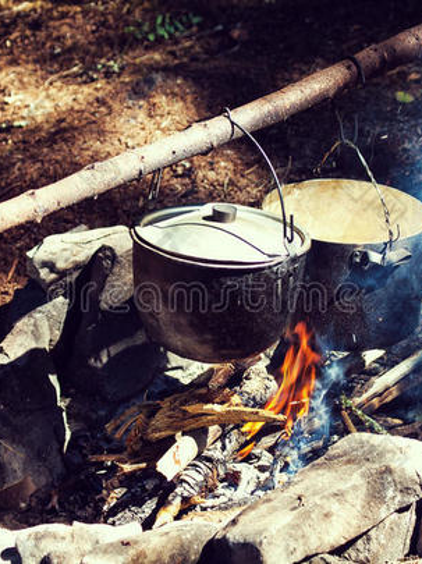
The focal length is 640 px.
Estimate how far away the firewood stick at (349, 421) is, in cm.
371.1
